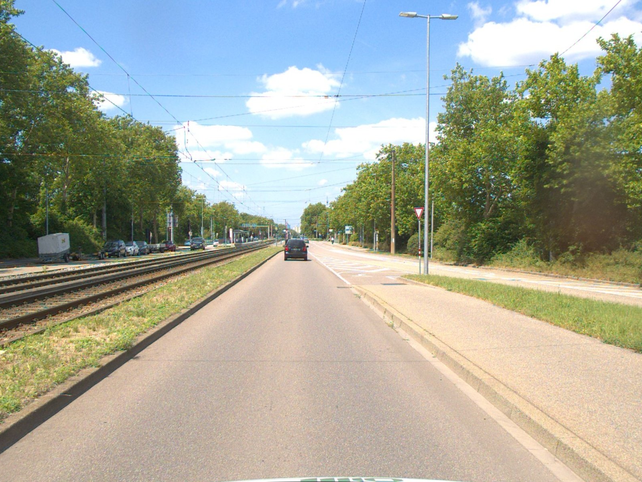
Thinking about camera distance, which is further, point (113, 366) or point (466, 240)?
point (466, 240)

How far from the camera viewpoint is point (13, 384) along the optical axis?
5.88 m

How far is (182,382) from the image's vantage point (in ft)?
22.5

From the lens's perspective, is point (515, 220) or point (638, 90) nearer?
point (638, 90)

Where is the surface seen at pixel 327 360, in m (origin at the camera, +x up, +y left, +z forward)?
(-1.44, -0.08, 8.19)

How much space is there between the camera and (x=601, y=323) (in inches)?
382

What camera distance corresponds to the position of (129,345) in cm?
819

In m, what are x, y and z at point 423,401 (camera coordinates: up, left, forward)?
(-1.46, -0.98, 6.21)

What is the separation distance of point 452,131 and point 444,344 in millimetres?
42798

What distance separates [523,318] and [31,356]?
7578mm

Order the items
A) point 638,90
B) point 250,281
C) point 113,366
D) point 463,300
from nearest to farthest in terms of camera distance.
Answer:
point 113,366, point 463,300, point 250,281, point 638,90

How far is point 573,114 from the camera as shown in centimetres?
3283

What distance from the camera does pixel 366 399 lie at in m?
6.17

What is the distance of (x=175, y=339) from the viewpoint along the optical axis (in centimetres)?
980

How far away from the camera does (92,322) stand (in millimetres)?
10297

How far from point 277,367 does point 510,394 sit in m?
2.89

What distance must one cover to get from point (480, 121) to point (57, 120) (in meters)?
35.3

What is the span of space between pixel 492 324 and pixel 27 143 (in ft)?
166

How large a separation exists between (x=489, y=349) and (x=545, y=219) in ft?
106

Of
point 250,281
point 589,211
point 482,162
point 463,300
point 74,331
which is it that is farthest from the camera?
point 482,162

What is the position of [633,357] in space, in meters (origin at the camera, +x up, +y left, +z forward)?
(-1.24, -3.49, 7.25)

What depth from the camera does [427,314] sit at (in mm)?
12001

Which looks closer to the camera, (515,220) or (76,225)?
(515,220)
